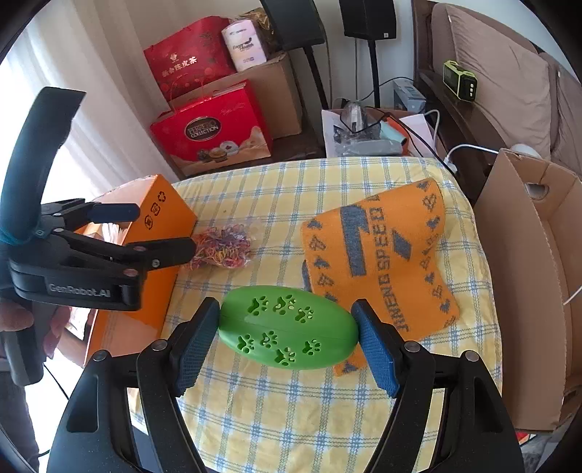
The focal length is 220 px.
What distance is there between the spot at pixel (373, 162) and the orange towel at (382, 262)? Roughly 17.0 centimetres in a straight line.
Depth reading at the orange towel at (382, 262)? It's roughly 17.6 centimetres from the lens.
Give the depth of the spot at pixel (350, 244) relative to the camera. Roughly 17.8 centimetres from the viewpoint.
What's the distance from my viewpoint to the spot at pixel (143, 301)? It's 20.2 centimetres away.
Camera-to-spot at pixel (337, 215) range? I'd say 18.4 centimetres.
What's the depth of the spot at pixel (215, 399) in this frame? 17.1 centimetres.
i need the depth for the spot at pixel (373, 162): I'd estimate 28.1 centimetres.
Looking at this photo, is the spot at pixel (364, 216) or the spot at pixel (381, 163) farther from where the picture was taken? The spot at pixel (381, 163).
